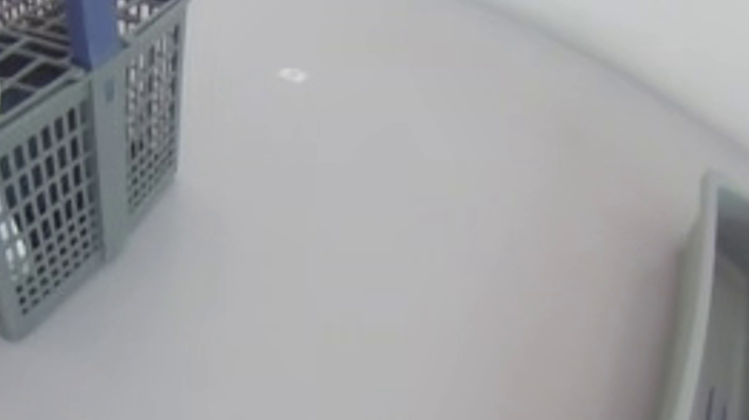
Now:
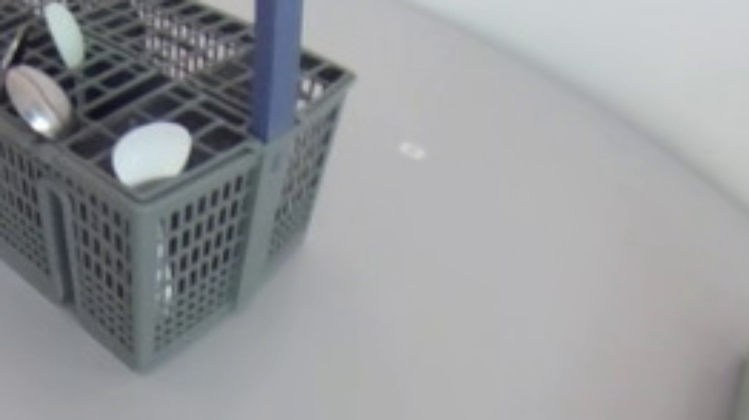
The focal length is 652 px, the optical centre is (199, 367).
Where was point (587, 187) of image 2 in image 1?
[490, 92]
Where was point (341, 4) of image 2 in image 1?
out of view
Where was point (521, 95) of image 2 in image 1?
[412, 11]
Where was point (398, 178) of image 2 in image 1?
[280, 106]
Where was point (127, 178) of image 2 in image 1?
out of view
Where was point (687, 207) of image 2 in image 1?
[603, 102]
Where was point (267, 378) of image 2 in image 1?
[146, 327]
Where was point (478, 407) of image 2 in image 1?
[384, 328]
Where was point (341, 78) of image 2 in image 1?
out of view
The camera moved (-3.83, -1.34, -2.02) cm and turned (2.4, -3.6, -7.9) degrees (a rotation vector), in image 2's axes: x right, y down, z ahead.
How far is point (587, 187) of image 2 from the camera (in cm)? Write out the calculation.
In image 1: (490, 92)
Lens distortion: too large to triangulate
Depth by eye ≈ 45.4 cm
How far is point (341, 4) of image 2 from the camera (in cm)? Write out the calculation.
In image 1: out of view, so can't triangulate
Depth by eye ≈ 59.0 cm
